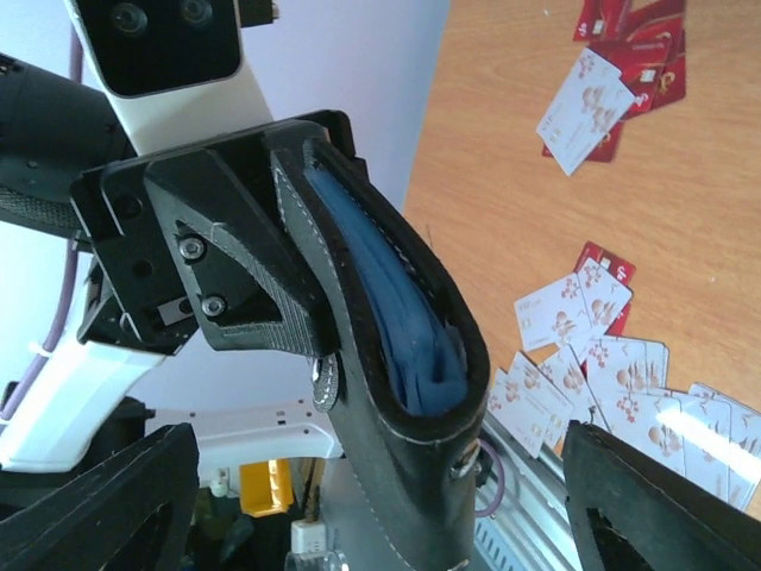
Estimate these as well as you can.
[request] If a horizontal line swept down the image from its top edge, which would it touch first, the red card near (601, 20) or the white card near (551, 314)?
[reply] the red card
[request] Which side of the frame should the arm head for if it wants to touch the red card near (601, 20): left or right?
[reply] right
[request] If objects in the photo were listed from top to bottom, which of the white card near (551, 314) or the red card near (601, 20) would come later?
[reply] the white card
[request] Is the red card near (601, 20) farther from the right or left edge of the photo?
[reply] left
